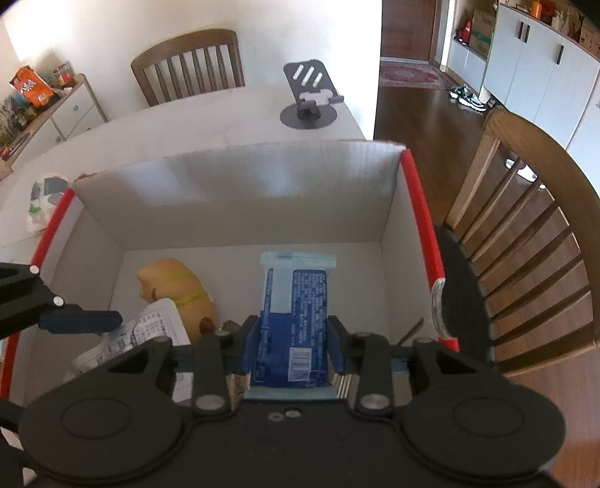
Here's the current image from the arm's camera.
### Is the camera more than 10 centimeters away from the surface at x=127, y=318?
yes

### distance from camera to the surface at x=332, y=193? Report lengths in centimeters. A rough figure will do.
I'd say 20 centimeters.

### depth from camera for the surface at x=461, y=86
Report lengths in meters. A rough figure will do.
Somewhere near 1.70 meters.

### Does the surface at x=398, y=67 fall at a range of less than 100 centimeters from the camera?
no

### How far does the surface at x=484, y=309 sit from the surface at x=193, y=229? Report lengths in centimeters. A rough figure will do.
59 centimeters or so.

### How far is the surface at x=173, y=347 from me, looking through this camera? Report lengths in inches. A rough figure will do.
Looks like 3 inches.

